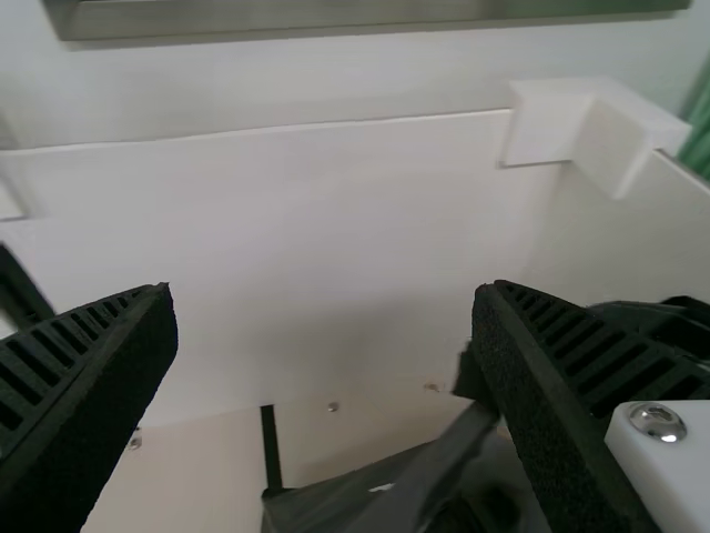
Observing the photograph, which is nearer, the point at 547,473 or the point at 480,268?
the point at 547,473

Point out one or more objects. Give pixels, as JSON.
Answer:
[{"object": "bag", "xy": [345, 503]}]

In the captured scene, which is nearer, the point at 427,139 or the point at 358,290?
the point at 427,139

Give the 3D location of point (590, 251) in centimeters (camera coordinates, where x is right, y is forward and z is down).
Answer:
(21.3, 39.2, -1.3)

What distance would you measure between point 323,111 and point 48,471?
48.0 centimetres

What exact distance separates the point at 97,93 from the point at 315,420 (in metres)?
0.457

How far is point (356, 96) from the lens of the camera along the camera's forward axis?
0.495m

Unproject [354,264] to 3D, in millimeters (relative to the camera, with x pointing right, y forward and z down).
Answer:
(-1, 440, -1)

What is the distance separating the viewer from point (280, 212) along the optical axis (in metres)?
0.377

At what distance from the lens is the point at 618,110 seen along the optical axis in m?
0.329

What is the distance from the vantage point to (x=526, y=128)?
14.34 inches

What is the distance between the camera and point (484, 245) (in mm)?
463

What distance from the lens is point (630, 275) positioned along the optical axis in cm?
35.3

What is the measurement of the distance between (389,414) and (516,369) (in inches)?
21.06

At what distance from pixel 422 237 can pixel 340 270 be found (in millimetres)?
88

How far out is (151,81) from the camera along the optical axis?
0.443m

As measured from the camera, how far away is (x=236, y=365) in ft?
1.687

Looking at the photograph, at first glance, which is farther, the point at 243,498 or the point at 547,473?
the point at 243,498
